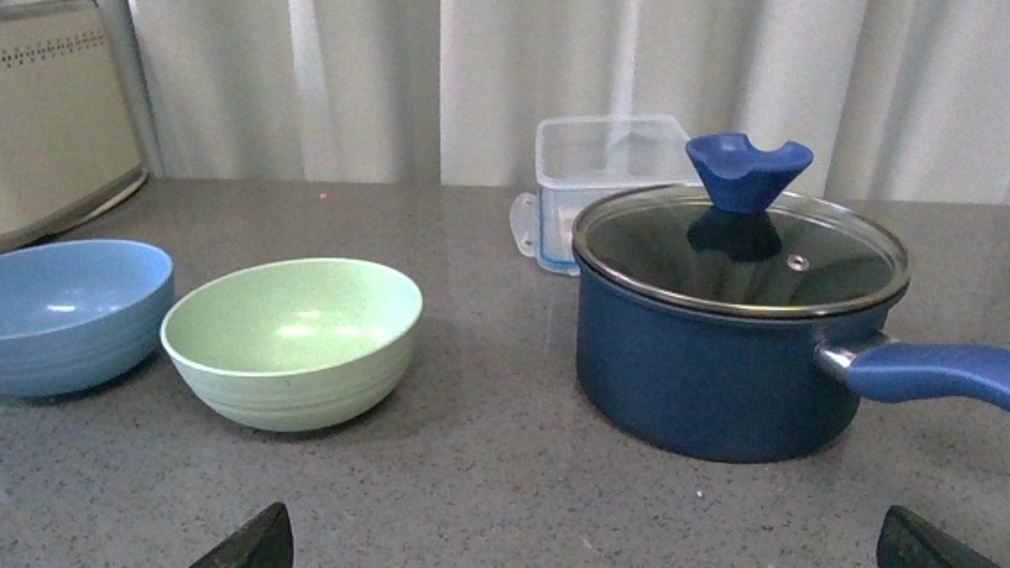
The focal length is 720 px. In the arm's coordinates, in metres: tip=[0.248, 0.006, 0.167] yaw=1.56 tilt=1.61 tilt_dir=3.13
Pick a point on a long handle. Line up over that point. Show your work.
Long handle: pixel (883, 371)
Spot straight below the gripper: below the image
Offset right in the image: about 0.138 m
Offset up in the image: about 0.173 m
Image right, in the arm's axes = (cos(yaw), sin(yaw)) = (cos(1.56), sin(1.56)) = (0.011, 1.000)
Image up, in the arm's axes = (-sin(yaw), cos(yaw)) = (-1.000, 0.011)
Move = offset right * image right + offset up * image up = 0.138 * (0.011, 1.000) + 0.173 * (-1.000, 0.011) = (-0.171, 0.140) m
New position = tip + move = (0.248, 0.006) + (-0.171, 0.140) = (0.077, 0.146) m
Distance to move = sqrt((-0.171)^2 + 0.140^2) = 0.221 m
Lined up before the move (within 0.02 m)? 0.221 >= 0.02, so no
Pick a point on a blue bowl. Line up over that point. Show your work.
Blue bowl: pixel (76, 327)
Spot straight below the gripper: below the image
Offset right in the image: about -0.234 m
Offset up in the image: about 0.248 m
Image right, in the arm's axes = (cos(yaw), sin(yaw)) = (cos(1.56), sin(1.56)) = (0.011, 1.000)
Image up, in the arm's axes = (-sin(yaw), cos(yaw)) = (-1.000, 0.011)
Move = offset right * image right + offset up * image up = -0.234 * (0.011, 1.000) + 0.248 * (-1.000, 0.011) = (-0.251, -0.231) m
New position = tip + move = (0.248, 0.006) + (-0.251, -0.231) = (-0.003, -0.225) m
Distance to move = sqrt((-0.251)^2 + (-0.231)^2) = 0.341 m
Lined up before the move (within 0.02 m)? 0.341 >= 0.02, so no
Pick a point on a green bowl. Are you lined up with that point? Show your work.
Green bowl: pixel (291, 346)
Spot straight below the gripper: below the image
Offset right in the image: about -0.146 m
Offset up in the image: about 0.306 m
Image right, in the arm's axes = (cos(yaw), sin(yaw)) = (cos(1.56), sin(1.56)) = (0.011, 1.000)
Image up, in the arm's axes = (-sin(yaw), cos(yaw)) = (-1.000, 0.011)
Move = offset right * image right + offset up * image up = -0.146 * (0.011, 1.000) + 0.306 * (-1.000, 0.011) = (-0.308, -0.143) m
New position = tip + move = (0.248, 0.006) + (-0.308, -0.143) = (-0.060, -0.137) m
Distance to move = sqrt((-0.308)^2 + (-0.143)^2) = 0.340 m
Lined up (within 0.02 m)? 0.340 >= 0.02, so no
